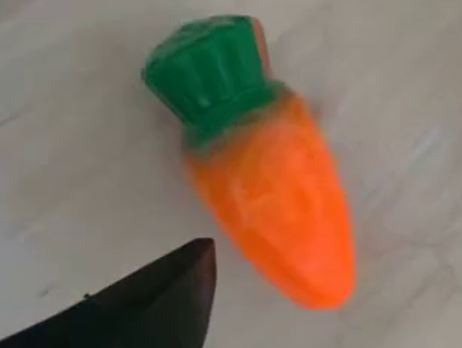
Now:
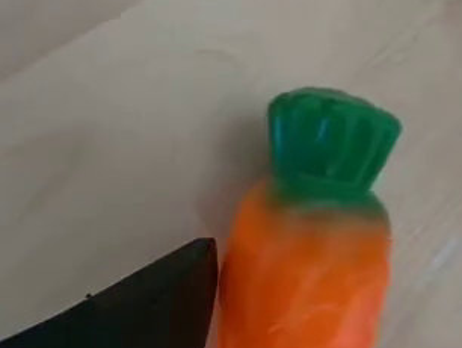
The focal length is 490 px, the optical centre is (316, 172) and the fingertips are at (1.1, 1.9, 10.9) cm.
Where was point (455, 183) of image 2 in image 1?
[440, 83]
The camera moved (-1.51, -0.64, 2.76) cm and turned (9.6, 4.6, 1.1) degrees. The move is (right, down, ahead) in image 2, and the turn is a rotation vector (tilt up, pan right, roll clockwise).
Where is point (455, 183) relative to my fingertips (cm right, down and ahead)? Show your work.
In image 1: (440, 83)
Lens distortion: small
Corrected for the turn = (440, 83) rotated by (-9.6, -4.6, -1.1) degrees = (396, 165)
Shift in x = 396 - 455 = -59 px
Pixels from centre = 396 - 316 = 80 px
Depth = (focal length * move right - pixels from centre * move ahead) / shift = (490 * (-1.51) - 80 * 2.76) / (-59) = (-739.9 - 220.8) / (-59) = -960.7 / (-59) = 16.3 cm
Right of the camera = (x - centre x) * depth / focal length = (455 - 316) * 16.3 / 490 = 4.6 cm
Down from the camera = (y - centre y) * depth / focal length = (183 - 172) * 16.3 / 490 = 0.4 cm
Offset = (right, down, depth) - fingertips = (4.6, 0.4, 16.3) - (1.1, 1.9, 10.9) = (3.5, -1.5, 5.4) cm
Between the fingers? no
